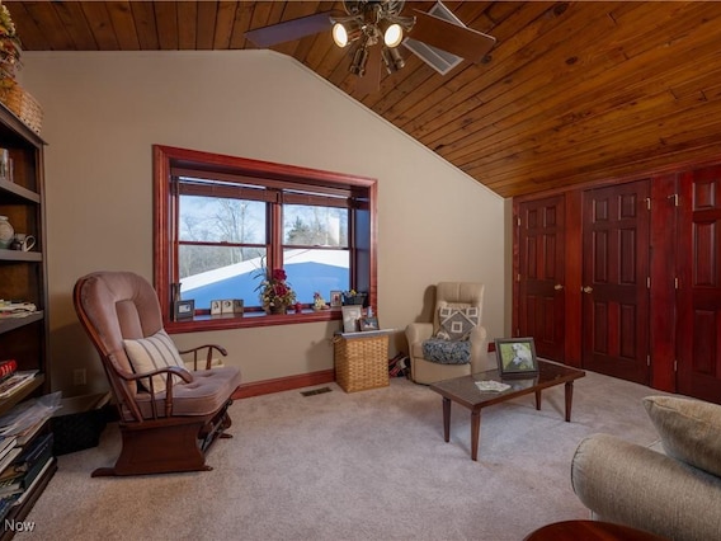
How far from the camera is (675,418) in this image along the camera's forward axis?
908 millimetres

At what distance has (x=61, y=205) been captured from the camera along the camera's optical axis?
258 cm

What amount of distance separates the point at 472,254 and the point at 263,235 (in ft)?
8.42

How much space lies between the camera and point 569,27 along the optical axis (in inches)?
84.2

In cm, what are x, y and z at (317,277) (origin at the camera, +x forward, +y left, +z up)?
(381, 46, -8)

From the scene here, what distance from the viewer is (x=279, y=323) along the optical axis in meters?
3.29

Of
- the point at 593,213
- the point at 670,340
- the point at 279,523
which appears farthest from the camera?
the point at 593,213

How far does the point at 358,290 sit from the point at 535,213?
2.41 m

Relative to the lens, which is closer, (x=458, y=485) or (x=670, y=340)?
(x=458, y=485)

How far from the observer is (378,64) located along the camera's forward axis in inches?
77.4

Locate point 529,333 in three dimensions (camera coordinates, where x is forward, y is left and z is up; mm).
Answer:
(4316, -2159, -798)

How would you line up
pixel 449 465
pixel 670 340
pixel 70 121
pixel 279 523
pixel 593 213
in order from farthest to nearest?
pixel 593 213 → pixel 670 340 → pixel 70 121 → pixel 449 465 → pixel 279 523

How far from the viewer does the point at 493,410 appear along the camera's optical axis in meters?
2.74

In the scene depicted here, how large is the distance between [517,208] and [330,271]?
101 inches

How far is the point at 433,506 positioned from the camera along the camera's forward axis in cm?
168

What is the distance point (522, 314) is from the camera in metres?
4.43

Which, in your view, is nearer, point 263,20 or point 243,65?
point 263,20

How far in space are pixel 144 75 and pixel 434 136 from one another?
8.80ft

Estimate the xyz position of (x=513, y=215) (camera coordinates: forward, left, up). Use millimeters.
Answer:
(4473, -2017, 723)

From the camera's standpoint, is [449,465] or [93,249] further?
[93,249]

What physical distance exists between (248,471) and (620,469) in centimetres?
182

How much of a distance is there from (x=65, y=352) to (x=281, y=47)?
3.03 metres

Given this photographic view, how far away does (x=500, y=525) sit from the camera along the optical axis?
1.55 m
